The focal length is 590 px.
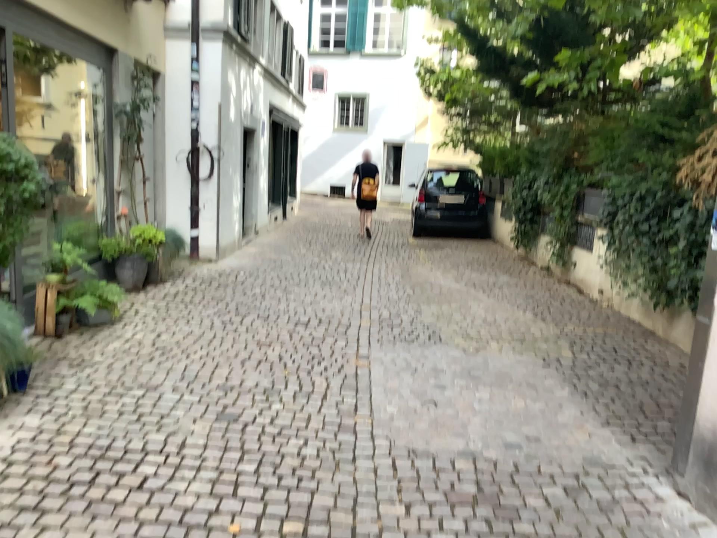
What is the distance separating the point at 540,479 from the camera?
2.83 m

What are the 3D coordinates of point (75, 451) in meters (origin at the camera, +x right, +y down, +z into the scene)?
(-1.30, 0.85, 2.78)

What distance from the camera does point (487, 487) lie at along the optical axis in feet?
8.96

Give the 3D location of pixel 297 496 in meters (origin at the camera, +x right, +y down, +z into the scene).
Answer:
(-0.24, 0.98, 2.57)

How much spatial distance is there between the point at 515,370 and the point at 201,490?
262 cm

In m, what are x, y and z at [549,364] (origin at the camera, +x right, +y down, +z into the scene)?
(1.51, 0.73, 4.57)

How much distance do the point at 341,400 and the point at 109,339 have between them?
1.95 m

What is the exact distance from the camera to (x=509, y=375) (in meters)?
4.27

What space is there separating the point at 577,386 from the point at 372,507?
2159mm

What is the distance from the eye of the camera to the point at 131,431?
3020 mm

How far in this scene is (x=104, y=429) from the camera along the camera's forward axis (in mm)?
3020

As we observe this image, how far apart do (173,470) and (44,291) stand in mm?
2311

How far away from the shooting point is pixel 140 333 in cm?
464

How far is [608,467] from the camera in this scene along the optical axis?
2.94m

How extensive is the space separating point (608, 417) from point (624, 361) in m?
1.35

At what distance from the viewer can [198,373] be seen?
3.92m

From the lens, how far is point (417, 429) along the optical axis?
3.32 metres
